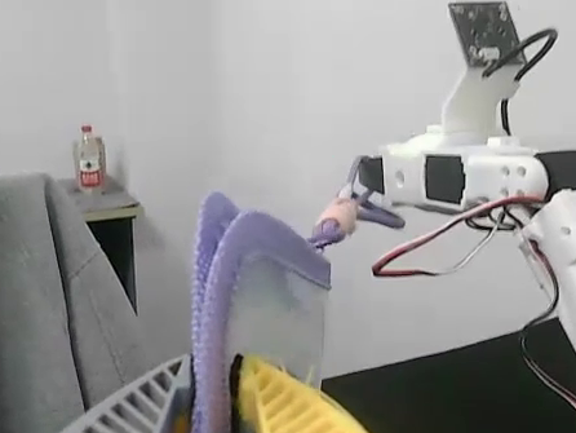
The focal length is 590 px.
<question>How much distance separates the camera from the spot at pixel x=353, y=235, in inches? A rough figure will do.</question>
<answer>54 in.</answer>
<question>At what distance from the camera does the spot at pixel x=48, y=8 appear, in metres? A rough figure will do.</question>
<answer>1.75 m.</answer>
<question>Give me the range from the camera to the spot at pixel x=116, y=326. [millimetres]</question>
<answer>684 mm.</answer>
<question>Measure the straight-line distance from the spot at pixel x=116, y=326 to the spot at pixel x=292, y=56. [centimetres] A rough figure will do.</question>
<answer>110 cm.</answer>
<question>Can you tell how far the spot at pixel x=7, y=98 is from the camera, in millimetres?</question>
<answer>1729 mm.</answer>
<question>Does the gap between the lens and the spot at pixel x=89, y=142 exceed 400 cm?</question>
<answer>No.</answer>
